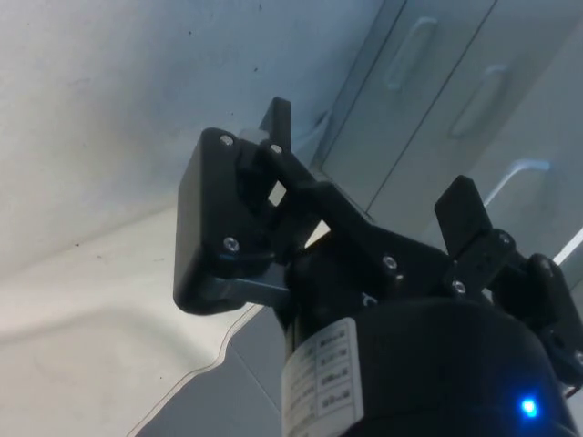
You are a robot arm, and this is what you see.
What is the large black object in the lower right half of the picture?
It is a robotic gripper with jointed fingers.
Farther one, pixel (x=218, y=340) or pixel (x=209, y=59)?
Pixel (x=218, y=340)
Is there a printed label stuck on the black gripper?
Yes, there is.
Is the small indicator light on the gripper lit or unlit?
The small indicator light is lit.
how far away is the drawer handles located at (x=410, y=55) from the camera in this shot
Answer in cm. A rough figure will do.
50 centimeters
